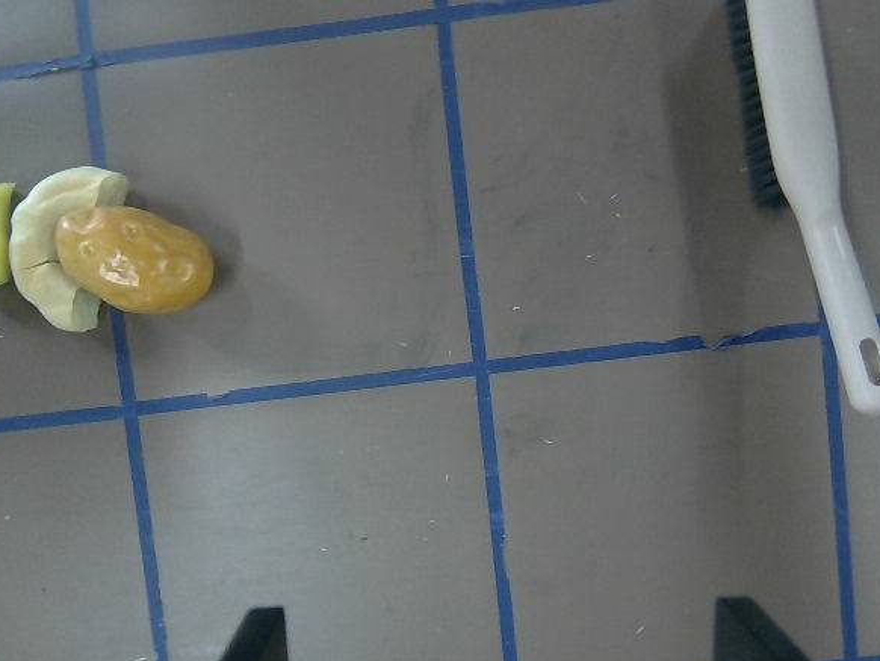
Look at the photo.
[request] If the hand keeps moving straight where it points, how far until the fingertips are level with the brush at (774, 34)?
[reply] 28.2 cm
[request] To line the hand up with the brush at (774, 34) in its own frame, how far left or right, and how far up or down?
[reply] 18.3 cm right and 22.7 cm up
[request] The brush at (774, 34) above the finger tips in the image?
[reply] yes
